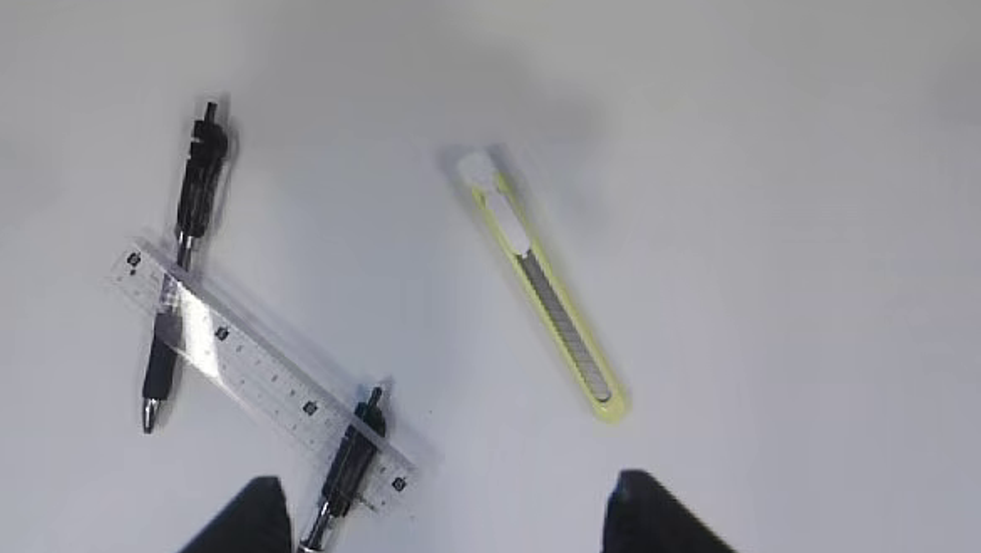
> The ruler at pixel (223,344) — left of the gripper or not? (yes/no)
Yes.
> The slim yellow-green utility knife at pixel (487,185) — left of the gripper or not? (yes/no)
No.
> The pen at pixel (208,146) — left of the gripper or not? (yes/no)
Yes.
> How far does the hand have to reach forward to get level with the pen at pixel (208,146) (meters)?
0.256
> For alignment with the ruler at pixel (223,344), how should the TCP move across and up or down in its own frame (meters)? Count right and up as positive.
[-0.089, -0.080]
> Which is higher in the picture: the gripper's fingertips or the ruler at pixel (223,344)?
The ruler at pixel (223,344).
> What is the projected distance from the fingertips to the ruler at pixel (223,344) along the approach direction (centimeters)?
22.1
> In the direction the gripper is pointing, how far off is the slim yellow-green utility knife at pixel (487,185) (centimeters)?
23.4
